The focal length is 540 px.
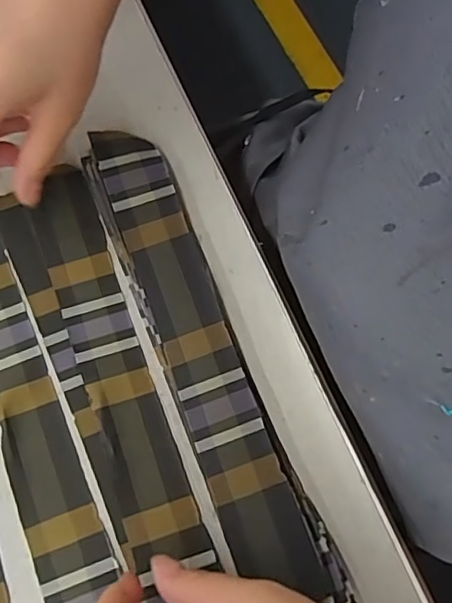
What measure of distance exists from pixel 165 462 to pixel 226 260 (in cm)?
11.3

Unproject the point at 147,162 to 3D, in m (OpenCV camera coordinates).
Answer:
(-0.046, -0.081, 0.307)

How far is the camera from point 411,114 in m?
0.20

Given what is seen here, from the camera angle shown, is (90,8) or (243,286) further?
(243,286)

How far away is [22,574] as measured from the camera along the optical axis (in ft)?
0.83

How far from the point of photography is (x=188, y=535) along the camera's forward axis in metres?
0.26

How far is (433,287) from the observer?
0.22 m

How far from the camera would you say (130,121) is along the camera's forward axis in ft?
1.06

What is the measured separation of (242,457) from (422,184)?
0.15 m

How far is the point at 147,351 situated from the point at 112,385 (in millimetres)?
26

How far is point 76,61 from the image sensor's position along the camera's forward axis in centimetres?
24.7

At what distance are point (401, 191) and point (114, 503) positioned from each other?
0.19 metres

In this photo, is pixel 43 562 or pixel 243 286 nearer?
pixel 43 562

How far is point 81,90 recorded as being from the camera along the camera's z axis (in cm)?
25.8

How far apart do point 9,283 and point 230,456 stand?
0.15 m

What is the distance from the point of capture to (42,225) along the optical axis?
304mm

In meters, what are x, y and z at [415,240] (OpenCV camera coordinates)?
(0.071, -0.024, 0.216)

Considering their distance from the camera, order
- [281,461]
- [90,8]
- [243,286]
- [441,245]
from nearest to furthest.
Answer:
1. [441,245]
2. [90,8]
3. [281,461]
4. [243,286]

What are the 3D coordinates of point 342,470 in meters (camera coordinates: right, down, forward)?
(0.055, 0.082, 0.278)

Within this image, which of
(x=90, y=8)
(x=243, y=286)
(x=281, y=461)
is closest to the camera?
(x=90, y=8)

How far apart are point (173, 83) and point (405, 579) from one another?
297 millimetres

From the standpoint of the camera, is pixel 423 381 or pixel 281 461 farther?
pixel 281 461

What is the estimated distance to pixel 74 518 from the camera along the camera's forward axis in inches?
10.26
